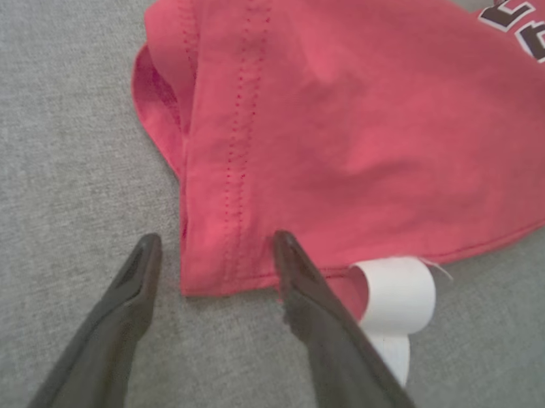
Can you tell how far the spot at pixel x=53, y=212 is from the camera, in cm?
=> 9.1cm
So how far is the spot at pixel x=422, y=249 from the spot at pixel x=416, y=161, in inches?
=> 1.3in
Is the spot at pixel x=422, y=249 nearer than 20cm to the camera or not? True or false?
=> True
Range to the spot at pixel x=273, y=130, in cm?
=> 10.0cm
